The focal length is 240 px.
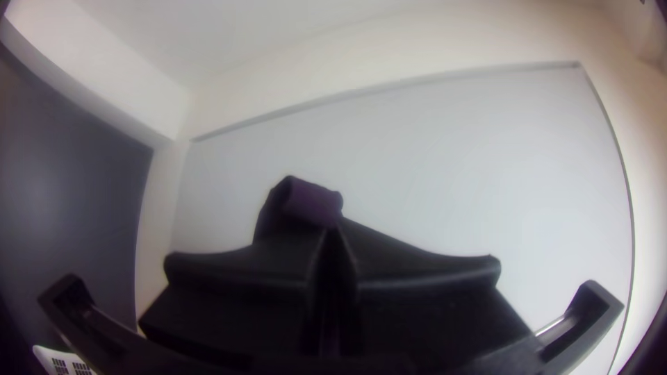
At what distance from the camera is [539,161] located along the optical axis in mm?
468

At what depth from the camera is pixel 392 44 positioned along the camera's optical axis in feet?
2.66

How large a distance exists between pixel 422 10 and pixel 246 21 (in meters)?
0.79

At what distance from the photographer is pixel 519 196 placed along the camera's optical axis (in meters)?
0.47

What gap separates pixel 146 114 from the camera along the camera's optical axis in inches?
42.96

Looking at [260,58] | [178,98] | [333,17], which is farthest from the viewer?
[178,98]

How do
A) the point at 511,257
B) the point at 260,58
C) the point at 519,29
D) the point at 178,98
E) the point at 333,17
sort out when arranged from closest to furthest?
the point at 511,257
the point at 519,29
the point at 333,17
the point at 260,58
the point at 178,98

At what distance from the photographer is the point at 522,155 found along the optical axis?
1.628ft

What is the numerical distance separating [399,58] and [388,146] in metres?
0.34

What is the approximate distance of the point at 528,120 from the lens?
1.691 feet

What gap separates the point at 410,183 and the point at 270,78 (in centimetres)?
77.2

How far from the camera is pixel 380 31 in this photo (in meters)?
0.86

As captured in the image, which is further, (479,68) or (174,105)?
(174,105)

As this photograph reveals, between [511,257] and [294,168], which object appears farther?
[294,168]

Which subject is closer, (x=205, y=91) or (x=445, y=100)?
(x=445, y=100)

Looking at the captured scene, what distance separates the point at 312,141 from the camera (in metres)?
0.79

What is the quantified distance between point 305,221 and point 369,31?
0.99 metres

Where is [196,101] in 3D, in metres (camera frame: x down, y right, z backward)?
(-0.357, -0.852, -1.279)

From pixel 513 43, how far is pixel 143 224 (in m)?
2.15

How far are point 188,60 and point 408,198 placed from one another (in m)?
1.34

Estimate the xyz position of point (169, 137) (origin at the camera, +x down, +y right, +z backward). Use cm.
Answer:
(-13.8, -102.9, -123.7)

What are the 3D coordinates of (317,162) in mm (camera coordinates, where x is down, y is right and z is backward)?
(11, -53, -749)

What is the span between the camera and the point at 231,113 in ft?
3.42
